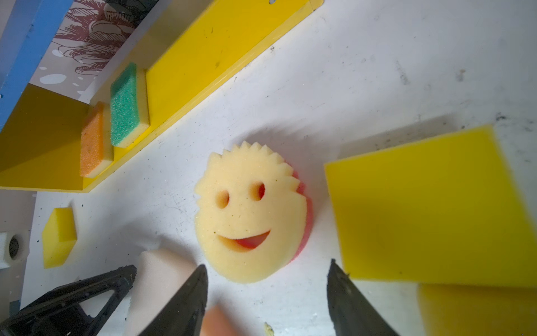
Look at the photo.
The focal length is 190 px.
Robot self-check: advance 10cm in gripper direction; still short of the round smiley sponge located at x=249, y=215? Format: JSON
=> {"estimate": false}
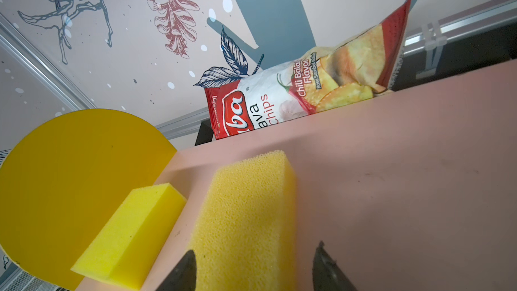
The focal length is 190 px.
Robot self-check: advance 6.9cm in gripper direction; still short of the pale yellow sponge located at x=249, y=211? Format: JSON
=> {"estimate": false}
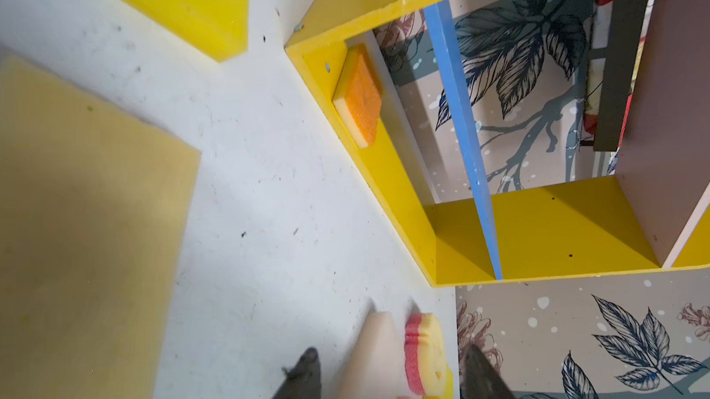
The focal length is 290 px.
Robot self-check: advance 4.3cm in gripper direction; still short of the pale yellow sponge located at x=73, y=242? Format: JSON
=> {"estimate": false}
